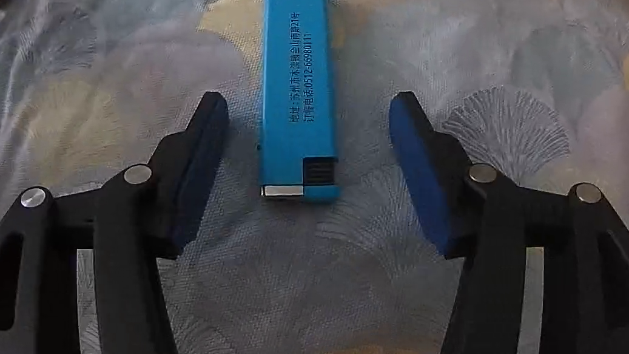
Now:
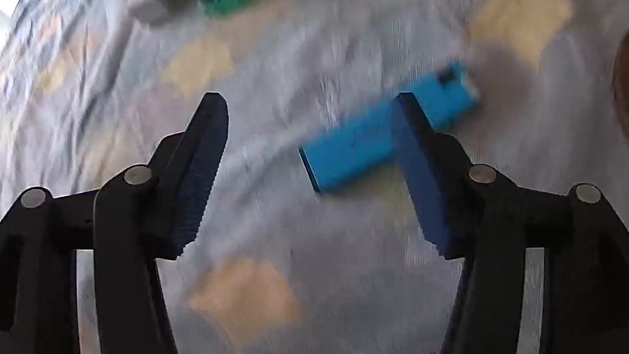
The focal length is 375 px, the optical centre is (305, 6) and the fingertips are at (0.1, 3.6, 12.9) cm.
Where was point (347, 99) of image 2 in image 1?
[517, 125]
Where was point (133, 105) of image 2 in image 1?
[137, 51]
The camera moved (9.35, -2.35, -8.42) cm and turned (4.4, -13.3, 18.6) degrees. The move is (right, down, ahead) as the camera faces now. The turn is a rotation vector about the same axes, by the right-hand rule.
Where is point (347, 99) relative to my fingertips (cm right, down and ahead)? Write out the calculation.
In image 1: (517, 125)
Lens distortion: too large to triangulate
Depth ~ 17.5 cm
Right of the camera = (x - centre x) * depth / focal length = (347 - 305) * 17.5 / 375 = 2.0 cm
Down from the camera = (y - centre y) * depth / focal length = (99 - 6) * 17.5 / 375 = 4.3 cm
Offset = (right, down, depth) - fingertips = (2.0, 4.3, 17.5) - (0.1, 3.6, 12.9) = (1.9, 0.7, 4.6) cm
Is that point where the fingertips would close? no
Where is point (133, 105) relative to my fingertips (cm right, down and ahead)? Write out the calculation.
In image 1: (137, 51)
Lens distortion: too large to triangulate
Depth ~ 23.1 cm
Right of the camera ~ -11.7 cm
Down from the camera ~ 6.8 cm
Offset = (right, down, depth) - fingertips = (-11.7, 6.8, 23.1) - (0.1, 3.6, 12.9) = (-11.8, 3.2, 10.2) cm
Is that point where the fingertips would close? no
